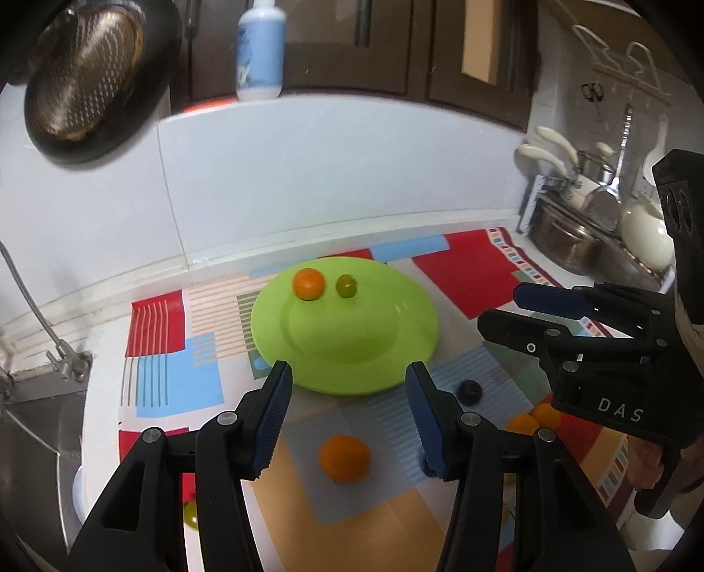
Q1. will need to grip the green plate at (x=343, y=346), how wide is it
A1. 21.1cm

Q2. which one closer to camera, the green plate at (x=343, y=346) or the green fruit at (x=346, y=284)?
A2. The green plate

